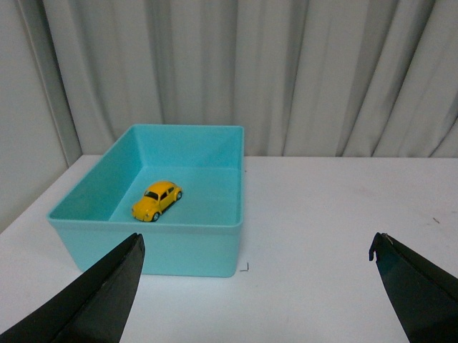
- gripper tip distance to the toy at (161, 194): 40.6 centimeters
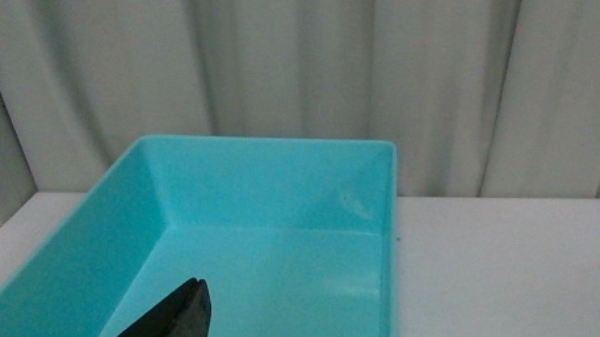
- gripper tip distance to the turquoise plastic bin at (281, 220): 43.1 centimeters
